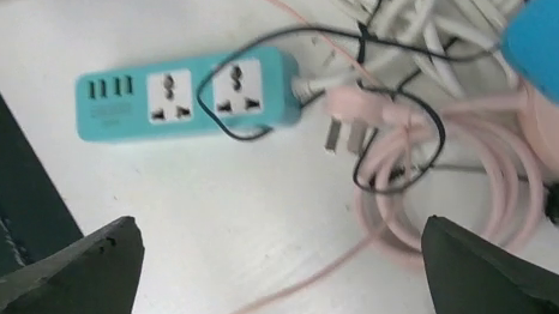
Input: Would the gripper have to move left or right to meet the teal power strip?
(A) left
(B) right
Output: A
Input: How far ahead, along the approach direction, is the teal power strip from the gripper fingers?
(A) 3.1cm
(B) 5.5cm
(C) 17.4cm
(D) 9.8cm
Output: C
